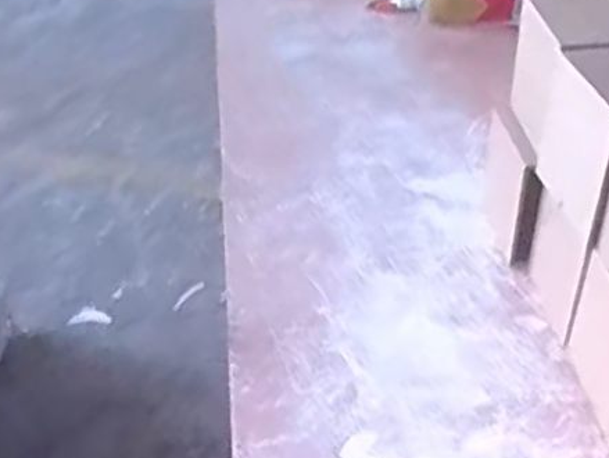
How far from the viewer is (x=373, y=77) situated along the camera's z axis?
43.77 inches

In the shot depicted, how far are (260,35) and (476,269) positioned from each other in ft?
1.737

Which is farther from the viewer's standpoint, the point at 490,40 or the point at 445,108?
the point at 490,40

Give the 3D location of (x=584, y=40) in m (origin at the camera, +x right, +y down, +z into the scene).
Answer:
(0.215, -0.145, 0.684)

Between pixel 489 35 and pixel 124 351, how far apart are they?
95.9 cm

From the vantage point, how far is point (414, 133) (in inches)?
39.89

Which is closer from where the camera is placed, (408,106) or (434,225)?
(434,225)

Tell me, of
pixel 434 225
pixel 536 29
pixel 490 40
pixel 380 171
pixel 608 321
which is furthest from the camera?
pixel 490 40

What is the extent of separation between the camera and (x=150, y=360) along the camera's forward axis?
1682 mm

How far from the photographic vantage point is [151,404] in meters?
1.604

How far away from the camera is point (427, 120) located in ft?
3.394

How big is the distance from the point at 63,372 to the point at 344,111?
931mm

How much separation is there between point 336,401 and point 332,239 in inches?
8.13

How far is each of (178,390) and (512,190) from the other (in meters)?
0.987

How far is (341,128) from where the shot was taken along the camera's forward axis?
1.007 meters

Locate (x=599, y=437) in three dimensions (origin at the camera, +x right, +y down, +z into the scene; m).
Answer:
(0.219, 0.155, 0.657)

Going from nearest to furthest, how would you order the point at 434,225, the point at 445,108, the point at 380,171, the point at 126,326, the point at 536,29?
1. the point at 536,29
2. the point at 434,225
3. the point at 380,171
4. the point at 445,108
5. the point at 126,326

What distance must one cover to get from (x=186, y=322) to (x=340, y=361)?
1060 millimetres

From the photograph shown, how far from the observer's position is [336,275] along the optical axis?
80.8 cm

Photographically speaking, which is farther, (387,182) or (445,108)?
(445,108)

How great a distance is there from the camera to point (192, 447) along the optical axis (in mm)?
1533

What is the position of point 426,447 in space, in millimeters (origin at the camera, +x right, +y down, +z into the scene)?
(90, 161, 647)

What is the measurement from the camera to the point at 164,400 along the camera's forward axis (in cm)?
160.9
